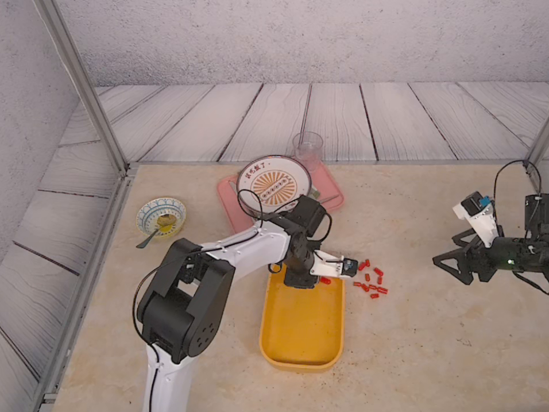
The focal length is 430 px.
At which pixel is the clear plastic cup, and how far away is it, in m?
(308, 146), 1.223 m
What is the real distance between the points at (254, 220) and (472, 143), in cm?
65.3
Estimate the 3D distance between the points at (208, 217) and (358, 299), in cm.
43.6
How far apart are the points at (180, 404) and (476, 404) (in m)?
0.552
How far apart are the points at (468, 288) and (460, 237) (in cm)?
19.6
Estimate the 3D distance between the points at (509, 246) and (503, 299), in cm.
29.2
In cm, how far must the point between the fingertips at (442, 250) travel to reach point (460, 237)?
4.8
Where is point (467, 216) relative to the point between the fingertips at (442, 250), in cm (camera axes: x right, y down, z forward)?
1.7, -7.1, -8.4
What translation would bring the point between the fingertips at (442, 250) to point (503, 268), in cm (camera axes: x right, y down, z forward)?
7.2, 1.8, -10.0
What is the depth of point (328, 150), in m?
1.248
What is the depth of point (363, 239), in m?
1.066
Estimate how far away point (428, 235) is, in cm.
108.2
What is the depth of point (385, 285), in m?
0.991
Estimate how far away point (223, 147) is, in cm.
123.3
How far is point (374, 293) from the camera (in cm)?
97.3
